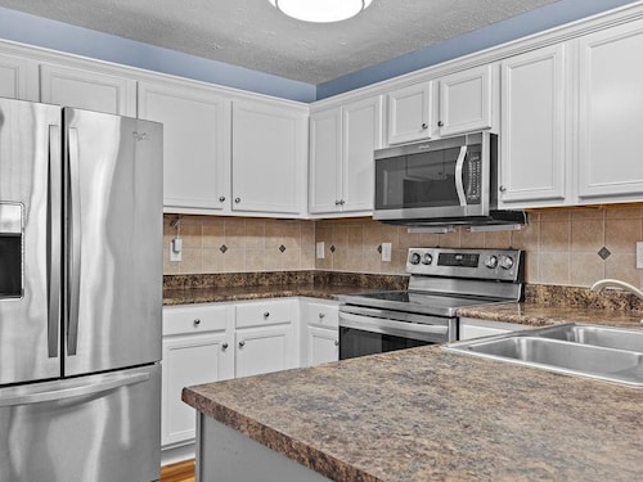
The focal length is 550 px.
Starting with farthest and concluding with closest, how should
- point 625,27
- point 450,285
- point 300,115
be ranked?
point 300,115 > point 450,285 > point 625,27

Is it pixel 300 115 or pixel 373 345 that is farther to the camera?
pixel 300 115

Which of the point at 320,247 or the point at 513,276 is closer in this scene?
the point at 513,276

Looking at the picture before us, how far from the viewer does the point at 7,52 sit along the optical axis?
2.65 m

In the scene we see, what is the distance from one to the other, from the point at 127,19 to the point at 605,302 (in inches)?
113

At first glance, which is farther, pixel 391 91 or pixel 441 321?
pixel 391 91

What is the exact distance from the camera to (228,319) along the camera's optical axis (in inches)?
124

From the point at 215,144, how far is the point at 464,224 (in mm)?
1550

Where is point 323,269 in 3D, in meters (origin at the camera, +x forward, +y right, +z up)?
(4.21, 0.02, -0.22)

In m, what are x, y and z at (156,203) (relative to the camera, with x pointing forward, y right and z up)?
(2.59, -0.77, 0.17)

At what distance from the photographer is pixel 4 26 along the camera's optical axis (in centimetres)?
295

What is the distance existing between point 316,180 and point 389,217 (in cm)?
75

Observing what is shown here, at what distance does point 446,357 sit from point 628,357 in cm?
60

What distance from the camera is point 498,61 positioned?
2.76 m

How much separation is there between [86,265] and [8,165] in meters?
0.49

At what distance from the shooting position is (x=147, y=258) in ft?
8.36

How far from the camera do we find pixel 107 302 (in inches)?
94.8

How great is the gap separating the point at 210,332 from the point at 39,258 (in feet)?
3.51

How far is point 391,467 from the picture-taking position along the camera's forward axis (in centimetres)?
71

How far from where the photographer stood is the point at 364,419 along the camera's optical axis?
90 cm

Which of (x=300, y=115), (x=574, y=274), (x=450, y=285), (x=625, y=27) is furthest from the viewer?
(x=300, y=115)

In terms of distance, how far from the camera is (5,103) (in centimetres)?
219

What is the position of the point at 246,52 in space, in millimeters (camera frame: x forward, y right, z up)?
(3549, -478, 1202)
